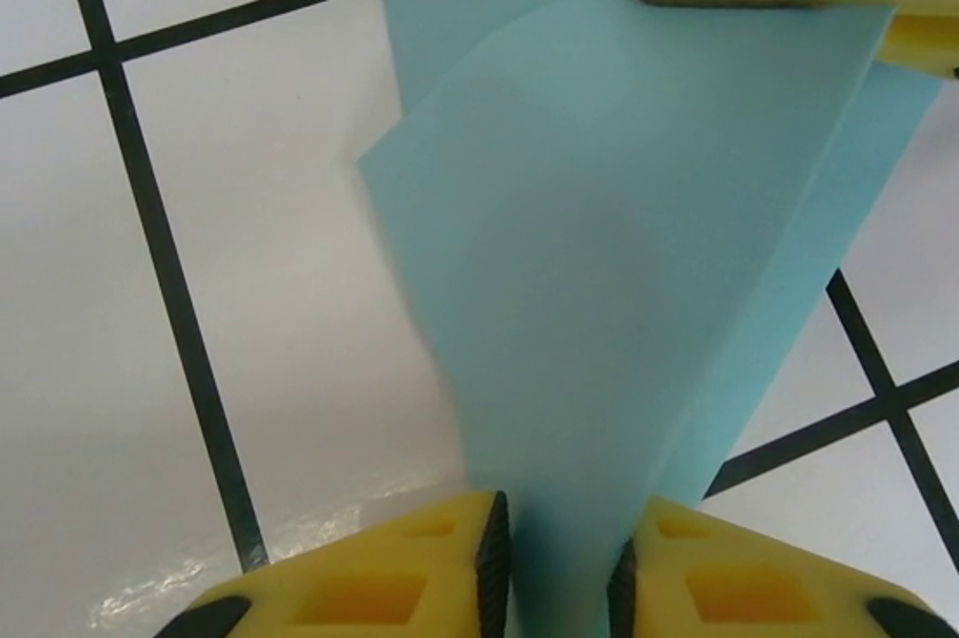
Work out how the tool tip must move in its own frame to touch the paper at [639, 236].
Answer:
Right by 1.3 cm, up by 3.0 cm and forward by 3.1 cm.
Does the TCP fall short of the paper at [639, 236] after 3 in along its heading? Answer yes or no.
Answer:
No.
